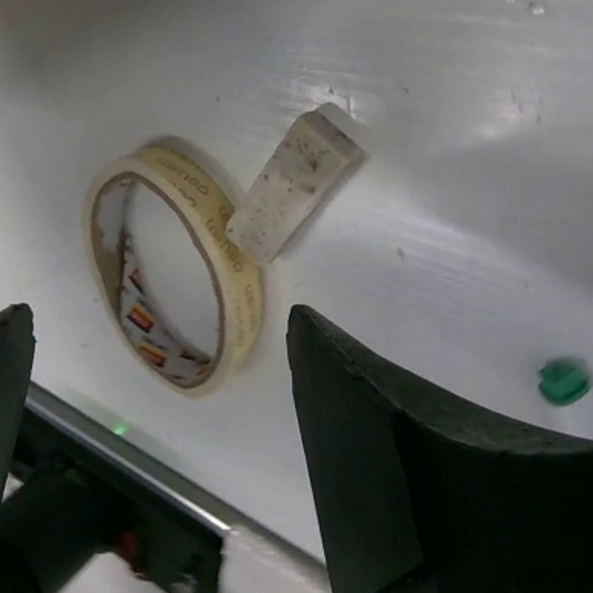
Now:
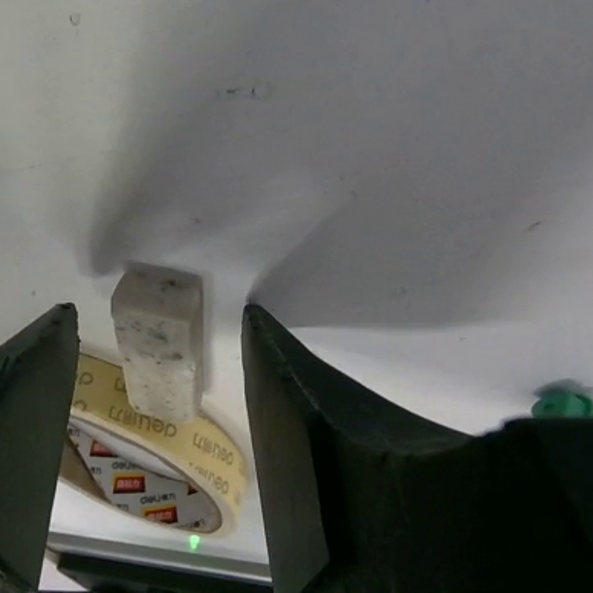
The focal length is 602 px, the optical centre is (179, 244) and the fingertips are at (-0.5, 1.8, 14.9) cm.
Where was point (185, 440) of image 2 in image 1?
[242, 281]
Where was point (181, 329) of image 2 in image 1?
[336, 164]
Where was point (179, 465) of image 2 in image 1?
[226, 297]
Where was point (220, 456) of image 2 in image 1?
[251, 317]
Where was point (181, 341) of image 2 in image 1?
[326, 176]
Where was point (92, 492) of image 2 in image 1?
[111, 304]
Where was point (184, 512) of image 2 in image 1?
[170, 365]
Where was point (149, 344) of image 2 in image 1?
[297, 168]
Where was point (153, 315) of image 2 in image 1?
[325, 142]
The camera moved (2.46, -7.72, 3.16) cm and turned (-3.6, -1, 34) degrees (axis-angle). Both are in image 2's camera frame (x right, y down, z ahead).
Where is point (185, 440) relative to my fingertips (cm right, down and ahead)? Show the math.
Same point in image 1: (242, 281)
Lens distortion: small
Corrected for the turn = (242, 281) rotated by (3.6, 1, -34) degrees = (251, 201)
Disparity in y = 201 − 440 = -239 px
Pixels from centre = 201 − 244 = -43 px
Depth = (focal length × move down − pixels from centre × move ahead) / disparity = (602 × (-7.72) − (-43) × 3.16) / (-239) = (-4647.44 − (-135.88)) / (-239) = -4511.56 / (-239) = 18.9 cm
Right of the camera = (x − centre x) × depth / focal length = (185 − 179) × 18.9 / 602 = 0.2 cm
Down from the camera = (y − centre y) × depth / focal length = (440 − 244) × 18.9 / 602 = 6.2 cm
Offset = (right, down, depth) − fingertips = (0.2, 6.2, 18.9) − (-0.5, 1.8, 14.9) = (0.7, 4.4, 4.0) cm
Would closing now pinch that exact spot? no
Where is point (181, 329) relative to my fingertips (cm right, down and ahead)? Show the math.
Same point in image 1: (336, 164)
Lens distortion: small
Corrected for the turn = (336, 164) rotated by (3.6, 1, -34) degrees = (265, 48)
Disparity in y = 48 − 329 = -281 px
Pixels from centre = 48 − 244 = -196 px
Depth = (focal length × move down − pixels from centre × move ahead) / disparity = (602 × (-7.72) − (-196) × 3.16) / (-281) = (-4647.44 − (-619.36)) / (-281) = -4028.08 / (-281) = 14.3 cm
Right of the camera = (x − centre x) × depth / focal length = (181 − 179) × 14.3 / 602 = 0.0 cm
Down from the camera = (y − centre y) × depth / focal length = (329 − 244) × 14.3 / 602 = 2.0 cm
Offset = (right, down, depth) − fingertips = (0.0, 2.0, 14.3) − (-0.5, 1.8, 14.9) = (0.5, 0.2, -0.6) cm
Would closing now pinch that exact spot? yes
